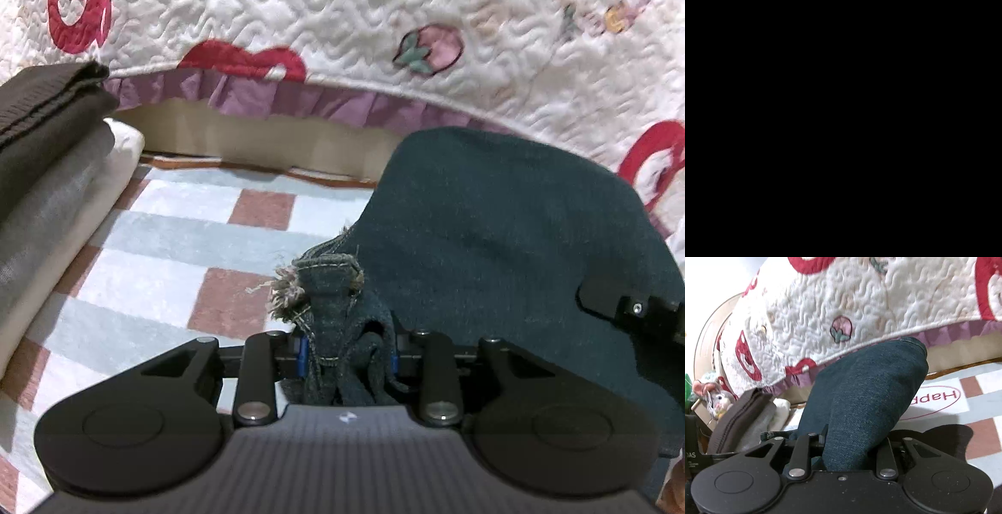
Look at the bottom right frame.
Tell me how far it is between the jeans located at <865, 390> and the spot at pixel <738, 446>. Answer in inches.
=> around 19.2 in
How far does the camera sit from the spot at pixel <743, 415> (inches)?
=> around 16.8 in
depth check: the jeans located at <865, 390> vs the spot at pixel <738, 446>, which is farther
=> the spot at pixel <738, 446>
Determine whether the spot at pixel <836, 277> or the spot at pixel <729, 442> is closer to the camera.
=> the spot at pixel <836, 277>
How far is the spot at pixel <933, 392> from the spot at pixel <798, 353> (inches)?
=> around 15.6 in
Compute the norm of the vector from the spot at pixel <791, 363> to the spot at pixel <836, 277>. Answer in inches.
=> around 11.5 in
